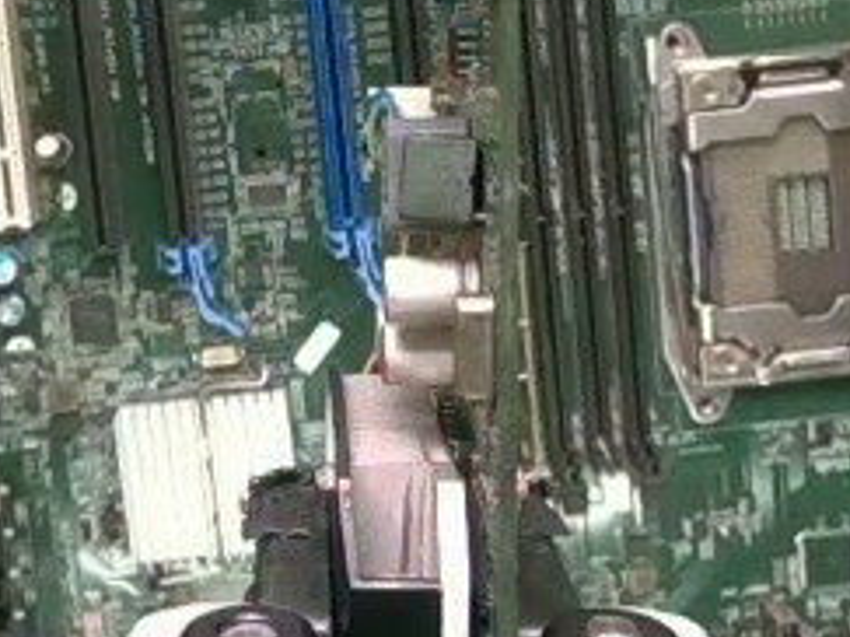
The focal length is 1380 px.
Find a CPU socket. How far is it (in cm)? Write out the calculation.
Location: (795, 162)
Edges: (783, 56), (816, 377)
Apparent span = sqrt((816 - 783)^2 + (377 - 56)^2) = 323 px
Actual span ≈ 8.2 cm
Distance = focal length * actual span / apparent span = 1380 * 8.2 / 323 = 35.0 cm
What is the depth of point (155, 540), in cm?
35.0
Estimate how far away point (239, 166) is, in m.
0.348
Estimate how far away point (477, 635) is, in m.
0.121
